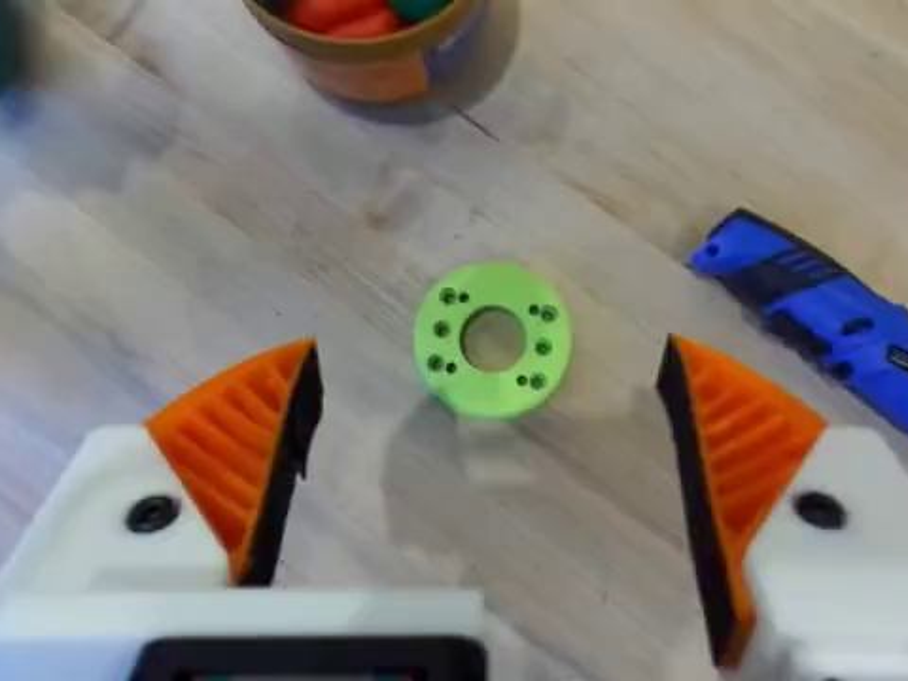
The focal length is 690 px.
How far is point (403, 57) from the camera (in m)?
0.35
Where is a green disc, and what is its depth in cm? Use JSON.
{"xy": [492, 341], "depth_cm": 40.5}
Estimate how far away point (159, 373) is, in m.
0.41
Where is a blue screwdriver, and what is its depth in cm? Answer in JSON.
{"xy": [865, 345], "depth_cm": 36.5}
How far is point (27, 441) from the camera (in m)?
0.40
